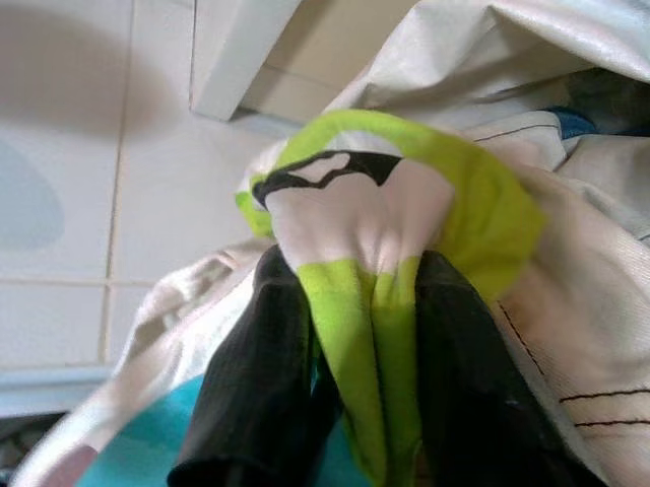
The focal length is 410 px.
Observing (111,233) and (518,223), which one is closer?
(518,223)

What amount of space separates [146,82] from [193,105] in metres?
0.04

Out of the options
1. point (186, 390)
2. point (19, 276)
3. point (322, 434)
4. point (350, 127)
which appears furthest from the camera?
point (19, 276)

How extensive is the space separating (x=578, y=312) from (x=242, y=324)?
7.7cm

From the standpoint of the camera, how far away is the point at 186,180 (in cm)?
36.2

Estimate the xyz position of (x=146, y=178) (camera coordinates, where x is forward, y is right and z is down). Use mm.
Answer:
(344, -149, -50)

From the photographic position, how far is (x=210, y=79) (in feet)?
1.15

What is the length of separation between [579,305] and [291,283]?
6.9cm

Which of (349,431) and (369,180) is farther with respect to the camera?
(369,180)

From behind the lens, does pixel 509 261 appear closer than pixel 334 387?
No

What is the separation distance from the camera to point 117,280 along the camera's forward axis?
30.8cm

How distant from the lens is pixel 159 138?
0.36 meters

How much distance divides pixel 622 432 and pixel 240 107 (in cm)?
35.9

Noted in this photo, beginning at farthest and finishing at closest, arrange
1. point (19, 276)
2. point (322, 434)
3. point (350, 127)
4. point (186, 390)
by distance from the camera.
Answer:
point (19, 276) > point (350, 127) > point (186, 390) > point (322, 434)

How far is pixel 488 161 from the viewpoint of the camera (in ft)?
0.35

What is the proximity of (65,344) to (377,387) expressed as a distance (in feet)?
0.94

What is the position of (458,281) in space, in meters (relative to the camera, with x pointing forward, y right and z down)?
(0.073, 0.024, 0.008)

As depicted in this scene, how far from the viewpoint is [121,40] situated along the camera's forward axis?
0.37 meters

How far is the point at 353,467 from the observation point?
66 millimetres

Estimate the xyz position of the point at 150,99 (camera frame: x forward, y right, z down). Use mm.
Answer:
(368, -155, -124)

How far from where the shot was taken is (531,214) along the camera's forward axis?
0.10m

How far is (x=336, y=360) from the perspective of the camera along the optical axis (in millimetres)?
65
